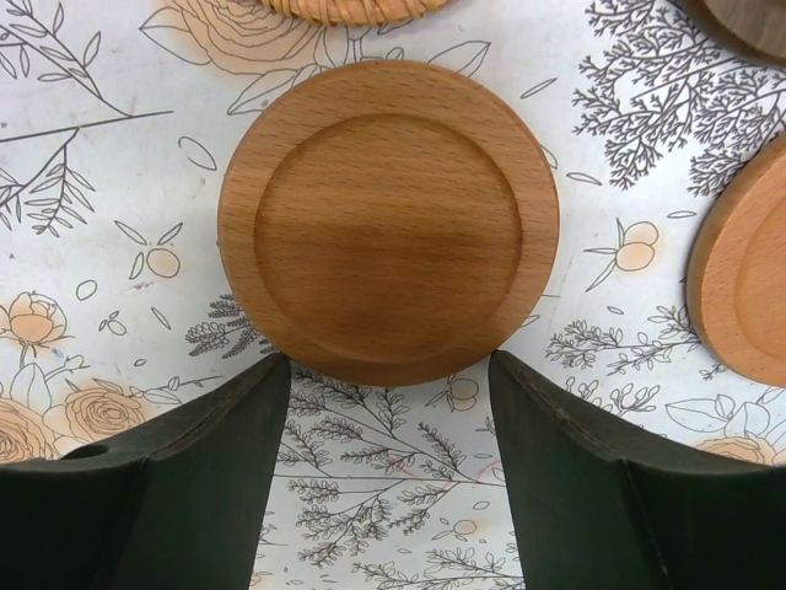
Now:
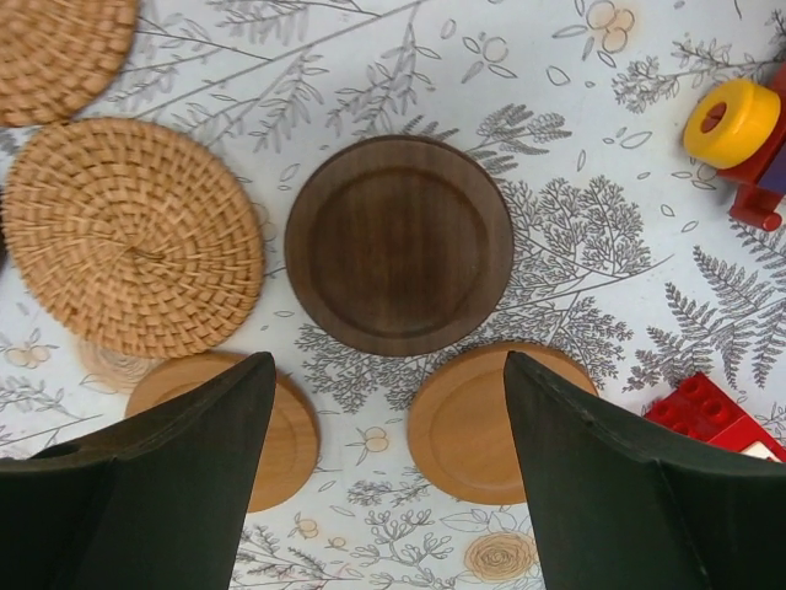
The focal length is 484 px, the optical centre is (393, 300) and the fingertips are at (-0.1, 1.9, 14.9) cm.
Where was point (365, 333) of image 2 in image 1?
out of view
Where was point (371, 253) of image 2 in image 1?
out of view
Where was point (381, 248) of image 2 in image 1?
out of view
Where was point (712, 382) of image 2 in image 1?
out of view
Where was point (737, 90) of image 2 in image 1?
out of view
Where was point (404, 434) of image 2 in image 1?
[687, 244]
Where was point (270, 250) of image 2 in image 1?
out of view
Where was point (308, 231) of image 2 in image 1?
out of view
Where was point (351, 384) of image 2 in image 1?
[647, 124]
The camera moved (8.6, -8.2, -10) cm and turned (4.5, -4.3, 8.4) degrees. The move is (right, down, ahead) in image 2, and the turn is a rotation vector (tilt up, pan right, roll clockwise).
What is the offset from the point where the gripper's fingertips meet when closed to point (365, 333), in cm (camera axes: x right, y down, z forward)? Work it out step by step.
Same point in image 1: out of view, so can't triangulate
Estimated depth ≈ 20.1 cm
Right of the camera = (x - centre x) × depth / focal length = (365 - 393) × 20.1 / 484 = -1.2 cm
Down from the camera = (y - centre y) × depth / focal length = (333 - 300) × 20.1 / 484 = 1.4 cm
From the fingertips = (right, down, depth) - fingertips = (-1.2, 1.4, 20.1) - (-0.1, 1.9, 14.9) = (-1.1, -0.5, 5.2) cm
Between the fingers? no
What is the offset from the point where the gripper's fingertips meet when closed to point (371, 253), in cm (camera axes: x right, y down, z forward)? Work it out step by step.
Same point in image 1: out of view, so can't triangulate
Estimated depth ≈ 18.8 cm
Right of the camera = (x - centre x) × depth / focal length = (371 - 393) × 18.8 / 484 = -0.9 cm
Down from the camera = (y - centre y) × depth / focal length = (253 - 300) × 18.8 / 484 = -1.8 cm
From the fingertips = (right, down, depth) - fingertips = (-0.9, -1.8, 18.8) - (-0.1, 1.9, 14.9) = (-0.8, -3.7, 3.9) cm
Between the fingers? no
